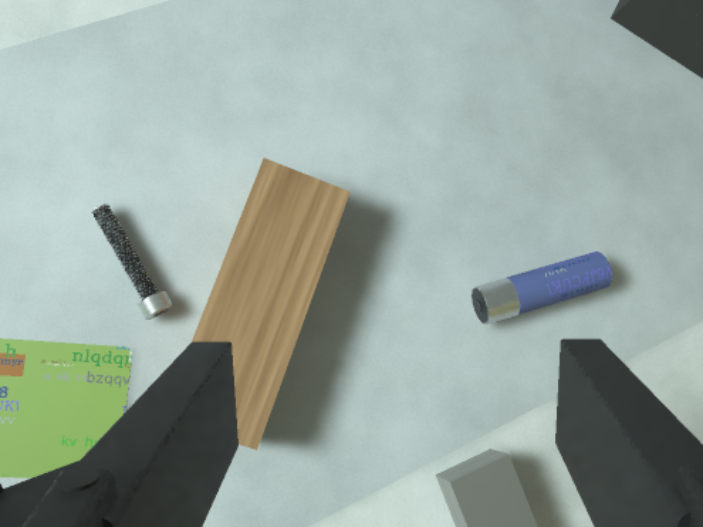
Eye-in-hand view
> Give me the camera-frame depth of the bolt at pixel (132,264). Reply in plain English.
The camera is 30.0 cm from the bolt at pixel (132,264).
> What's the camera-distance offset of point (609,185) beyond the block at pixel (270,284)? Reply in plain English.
The gap is 6.2 cm.
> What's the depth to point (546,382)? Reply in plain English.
Around 33.1 cm.
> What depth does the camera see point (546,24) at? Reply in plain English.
35.8 cm from the camera.
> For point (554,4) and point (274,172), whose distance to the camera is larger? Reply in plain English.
The farther one is point (554,4).
